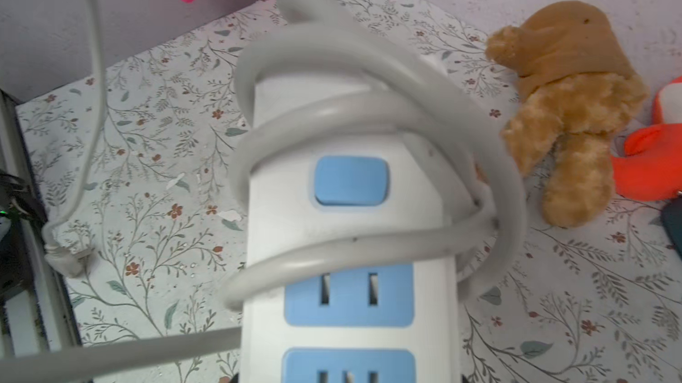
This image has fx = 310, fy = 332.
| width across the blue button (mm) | 12 |
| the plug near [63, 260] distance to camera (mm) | 345 |
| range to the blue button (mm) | 78 |
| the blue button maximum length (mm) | 19 |
